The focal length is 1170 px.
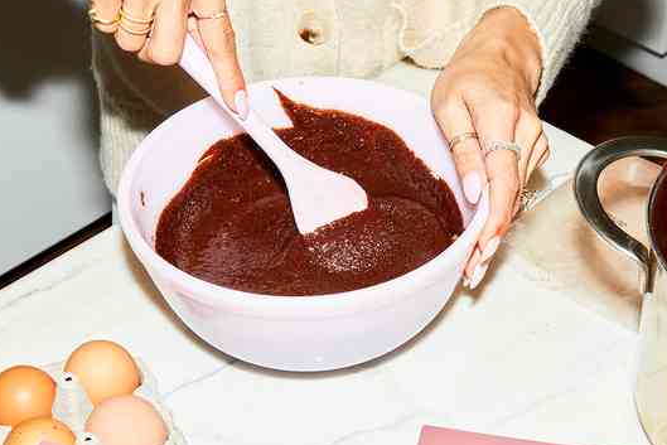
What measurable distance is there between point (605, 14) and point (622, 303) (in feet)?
6.27

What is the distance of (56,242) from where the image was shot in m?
2.29

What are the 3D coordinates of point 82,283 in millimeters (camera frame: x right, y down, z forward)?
(-221, 53, 1038)

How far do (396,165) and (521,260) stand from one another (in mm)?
141

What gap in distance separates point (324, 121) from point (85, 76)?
3.74 feet

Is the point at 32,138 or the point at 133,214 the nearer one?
the point at 133,214

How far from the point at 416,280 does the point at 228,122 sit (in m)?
0.27

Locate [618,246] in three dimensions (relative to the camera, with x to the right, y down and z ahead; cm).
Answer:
(20, 2, 80)

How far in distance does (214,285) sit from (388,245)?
0.17 m

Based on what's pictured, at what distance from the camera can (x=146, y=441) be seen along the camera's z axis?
0.85 meters

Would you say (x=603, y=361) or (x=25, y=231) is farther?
(x=25, y=231)

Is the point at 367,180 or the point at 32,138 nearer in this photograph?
the point at 367,180

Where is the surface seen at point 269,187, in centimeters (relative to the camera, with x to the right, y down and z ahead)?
(-6, -3, 103)

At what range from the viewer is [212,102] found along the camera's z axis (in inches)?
39.4

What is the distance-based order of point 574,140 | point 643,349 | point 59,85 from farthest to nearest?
1. point 59,85
2. point 574,140
3. point 643,349

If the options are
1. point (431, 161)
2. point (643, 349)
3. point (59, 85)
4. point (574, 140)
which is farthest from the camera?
point (59, 85)

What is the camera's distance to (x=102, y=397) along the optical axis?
2.96ft

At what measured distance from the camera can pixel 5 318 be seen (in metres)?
1.01

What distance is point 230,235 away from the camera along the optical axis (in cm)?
98

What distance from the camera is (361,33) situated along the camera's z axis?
49.6 inches

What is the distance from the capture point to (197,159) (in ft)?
3.26

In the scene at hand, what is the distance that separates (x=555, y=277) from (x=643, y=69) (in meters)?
1.89

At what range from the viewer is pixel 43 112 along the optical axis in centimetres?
208
